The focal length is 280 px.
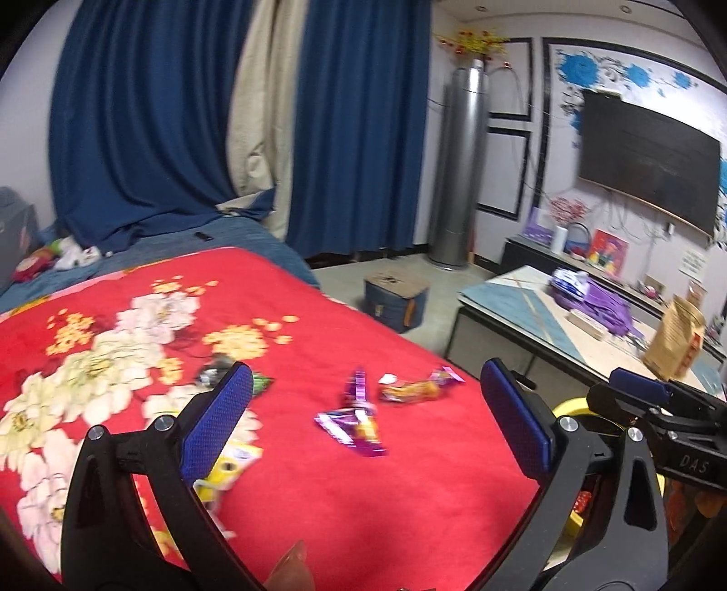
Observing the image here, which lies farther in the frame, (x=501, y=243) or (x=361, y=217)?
(x=501, y=243)

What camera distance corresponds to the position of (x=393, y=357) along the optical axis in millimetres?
331

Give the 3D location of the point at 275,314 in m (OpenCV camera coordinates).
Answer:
(-0.124, 0.036, 0.381)

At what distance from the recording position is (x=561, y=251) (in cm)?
162.6

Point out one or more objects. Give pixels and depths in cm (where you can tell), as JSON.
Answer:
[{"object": "brown paper bag", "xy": [676, 337]}, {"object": "red flowered blanket", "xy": [409, 478], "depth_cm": 18.5}, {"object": "purple bag", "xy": [600, 303], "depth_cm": 79.2}, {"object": "low coffee table", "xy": [523, 300], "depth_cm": 88.5}, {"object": "blue box", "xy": [395, 300], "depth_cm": 131.4}]

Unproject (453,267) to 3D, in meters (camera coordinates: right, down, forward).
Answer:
(0.795, -0.194, 2.395)

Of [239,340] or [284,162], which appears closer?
[239,340]

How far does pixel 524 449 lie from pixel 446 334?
143.2 centimetres

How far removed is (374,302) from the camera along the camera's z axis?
1407 mm

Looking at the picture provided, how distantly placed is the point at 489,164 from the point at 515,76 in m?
0.94

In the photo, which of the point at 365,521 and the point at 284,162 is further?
the point at 284,162

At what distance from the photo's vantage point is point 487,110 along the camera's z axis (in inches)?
73.07

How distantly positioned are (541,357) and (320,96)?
180.9 centimetres

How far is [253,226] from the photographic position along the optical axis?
3.986 feet

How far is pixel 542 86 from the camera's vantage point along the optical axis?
1504 mm

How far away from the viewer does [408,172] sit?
2.06 metres

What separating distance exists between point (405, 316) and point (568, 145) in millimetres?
1880

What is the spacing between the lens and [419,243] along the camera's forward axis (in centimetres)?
253.7
